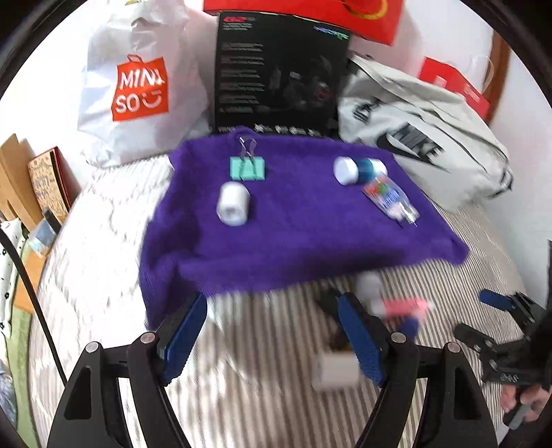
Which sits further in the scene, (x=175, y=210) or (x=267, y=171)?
(x=267, y=171)

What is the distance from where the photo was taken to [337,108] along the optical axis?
337 mm

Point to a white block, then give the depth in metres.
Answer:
[336, 374], 0.120 metres

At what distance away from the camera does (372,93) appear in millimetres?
279

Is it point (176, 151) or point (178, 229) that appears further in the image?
point (176, 151)

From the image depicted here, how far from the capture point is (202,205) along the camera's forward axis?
224mm

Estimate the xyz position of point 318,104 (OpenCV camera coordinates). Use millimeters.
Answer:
(78, -235, 308)

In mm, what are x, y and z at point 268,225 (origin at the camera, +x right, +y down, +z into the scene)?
(-5, -15, 220)

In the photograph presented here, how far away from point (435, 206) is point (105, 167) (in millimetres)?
587

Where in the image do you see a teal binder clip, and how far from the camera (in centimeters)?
[247, 168], 25.5 centimeters

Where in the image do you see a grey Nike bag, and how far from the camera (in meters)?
(424,138), 0.258 meters

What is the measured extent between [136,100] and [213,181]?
0.16 meters

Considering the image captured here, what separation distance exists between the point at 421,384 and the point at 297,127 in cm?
41.5

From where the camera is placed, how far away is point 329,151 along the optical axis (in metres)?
0.30

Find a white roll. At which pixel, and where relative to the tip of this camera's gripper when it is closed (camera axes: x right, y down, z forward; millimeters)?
[233, 203], offset (-38, -69, 68)

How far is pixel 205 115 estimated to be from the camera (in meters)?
0.30

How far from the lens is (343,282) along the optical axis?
0.19 m

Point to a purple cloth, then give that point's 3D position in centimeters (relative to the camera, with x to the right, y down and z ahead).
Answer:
(293,227), at (2.2, -1.2, 22.2)

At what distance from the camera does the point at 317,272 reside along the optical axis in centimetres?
17.3

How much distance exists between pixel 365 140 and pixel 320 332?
0.33 meters

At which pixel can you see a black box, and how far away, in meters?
(279, 72), 0.256 meters

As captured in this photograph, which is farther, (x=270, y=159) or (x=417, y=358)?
(x=270, y=159)

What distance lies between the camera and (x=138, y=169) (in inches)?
10.53
